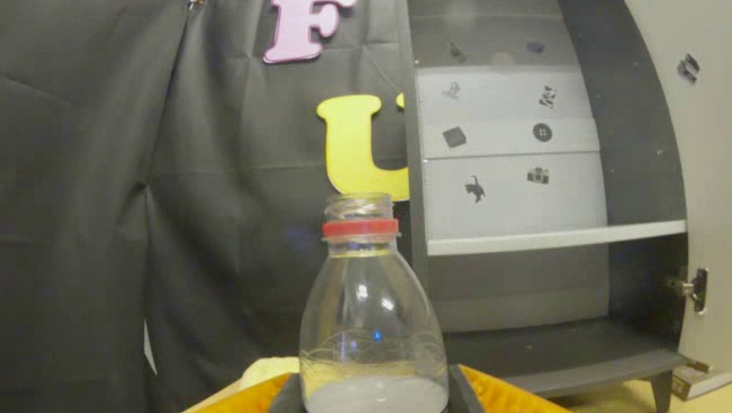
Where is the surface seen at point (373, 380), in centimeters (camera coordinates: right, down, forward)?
(0.2, 6.8, 11.2)

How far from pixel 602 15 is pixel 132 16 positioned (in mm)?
1273

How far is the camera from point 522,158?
2.172 ft

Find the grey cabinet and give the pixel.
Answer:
[537, 234]

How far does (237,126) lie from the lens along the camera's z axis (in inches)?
37.61

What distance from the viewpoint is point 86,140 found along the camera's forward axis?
71.6 cm

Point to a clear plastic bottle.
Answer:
[373, 370]

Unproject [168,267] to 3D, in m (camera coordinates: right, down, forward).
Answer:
(-0.566, 0.201, 0.914)

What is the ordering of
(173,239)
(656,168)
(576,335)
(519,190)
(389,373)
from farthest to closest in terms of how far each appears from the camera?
(173,239) > (519,190) > (576,335) > (656,168) > (389,373)

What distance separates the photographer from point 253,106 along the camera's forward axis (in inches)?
37.71

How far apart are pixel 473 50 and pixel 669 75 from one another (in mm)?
460

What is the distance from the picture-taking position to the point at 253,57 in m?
1.00

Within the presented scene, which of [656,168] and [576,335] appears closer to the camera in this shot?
[656,168]

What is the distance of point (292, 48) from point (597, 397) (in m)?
1.25

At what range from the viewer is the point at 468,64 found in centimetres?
70.4

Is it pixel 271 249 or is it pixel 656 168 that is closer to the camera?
pixel 656 168

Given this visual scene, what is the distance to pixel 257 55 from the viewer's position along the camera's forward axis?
1001mm

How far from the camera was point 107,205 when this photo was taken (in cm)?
77.9

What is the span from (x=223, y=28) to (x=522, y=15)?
0.96 meters
